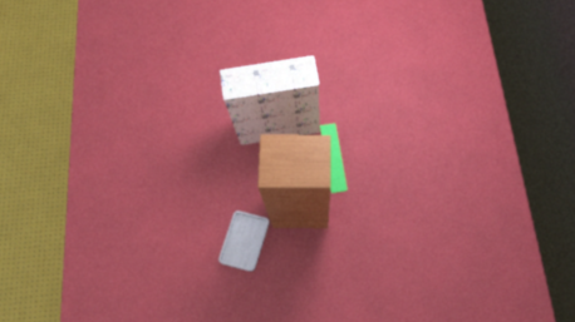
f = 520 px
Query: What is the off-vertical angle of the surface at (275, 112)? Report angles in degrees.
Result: 0 deg
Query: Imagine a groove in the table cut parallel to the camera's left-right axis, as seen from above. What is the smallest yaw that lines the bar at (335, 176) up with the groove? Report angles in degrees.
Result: 82 deg
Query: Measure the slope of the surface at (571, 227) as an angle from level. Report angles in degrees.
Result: 90 deg
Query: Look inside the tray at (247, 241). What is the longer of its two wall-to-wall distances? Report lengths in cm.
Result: 9.2 cm
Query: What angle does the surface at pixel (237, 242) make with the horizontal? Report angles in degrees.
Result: 0 deg
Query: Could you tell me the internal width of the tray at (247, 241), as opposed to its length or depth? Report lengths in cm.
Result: 5.9 cm
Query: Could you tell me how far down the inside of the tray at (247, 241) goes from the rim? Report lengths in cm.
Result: 0.8 cm
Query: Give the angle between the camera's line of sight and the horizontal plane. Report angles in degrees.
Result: 69 deg
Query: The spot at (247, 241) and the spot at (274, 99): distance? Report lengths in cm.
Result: 26.1 cm
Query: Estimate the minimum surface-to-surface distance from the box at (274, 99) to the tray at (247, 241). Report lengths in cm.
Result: 13.2 cm
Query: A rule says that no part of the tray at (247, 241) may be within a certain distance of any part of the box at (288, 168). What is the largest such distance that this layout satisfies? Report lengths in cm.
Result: 0.8 cm
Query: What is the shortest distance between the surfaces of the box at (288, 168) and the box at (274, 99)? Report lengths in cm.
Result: 9.3 cm
